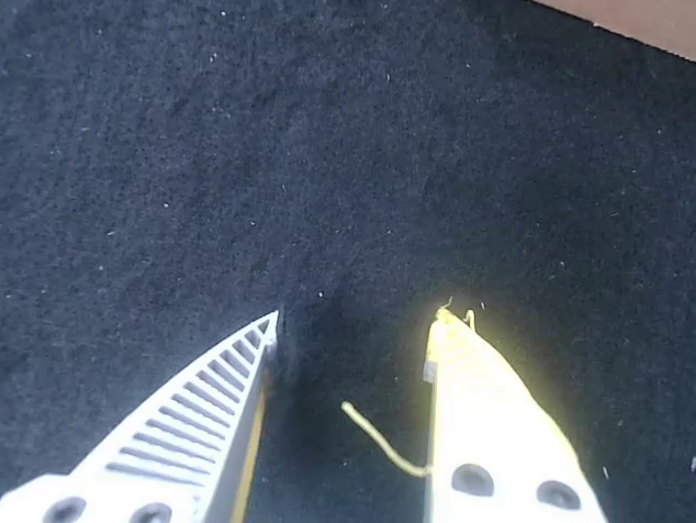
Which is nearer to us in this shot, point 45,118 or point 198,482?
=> Point 198,482.
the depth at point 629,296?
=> Approx. 6.5in.
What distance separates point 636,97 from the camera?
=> Approx. 7.1in.
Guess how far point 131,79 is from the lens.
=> Approx. 6.8in.
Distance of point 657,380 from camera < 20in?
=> Yes.
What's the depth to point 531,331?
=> Approx. 6.4in.
